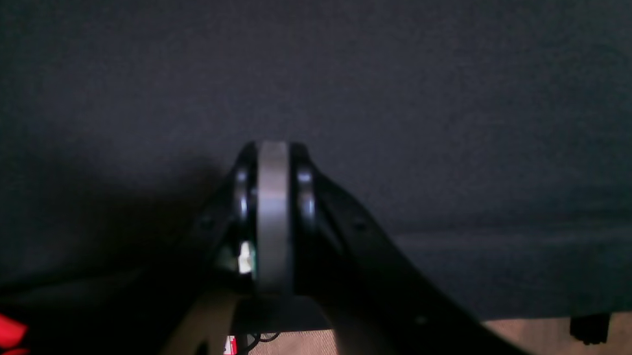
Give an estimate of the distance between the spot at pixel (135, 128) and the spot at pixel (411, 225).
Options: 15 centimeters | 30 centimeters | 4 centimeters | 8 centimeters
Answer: 15 centimeters
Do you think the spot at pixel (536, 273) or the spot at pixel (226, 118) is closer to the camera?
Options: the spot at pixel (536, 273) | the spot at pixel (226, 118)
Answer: the spot at pixel (226, 118)
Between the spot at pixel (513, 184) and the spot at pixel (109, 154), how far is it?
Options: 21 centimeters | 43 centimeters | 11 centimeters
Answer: 21 centimeters
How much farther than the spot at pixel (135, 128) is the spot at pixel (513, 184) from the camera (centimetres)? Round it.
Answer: 3 centimeters
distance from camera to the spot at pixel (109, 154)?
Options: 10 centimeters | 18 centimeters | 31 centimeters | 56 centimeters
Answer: 18 centimeters
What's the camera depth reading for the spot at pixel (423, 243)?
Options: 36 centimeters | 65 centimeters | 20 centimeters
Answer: 20 centimeters
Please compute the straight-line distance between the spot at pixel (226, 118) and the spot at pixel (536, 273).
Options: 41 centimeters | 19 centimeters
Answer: 19 centimeters
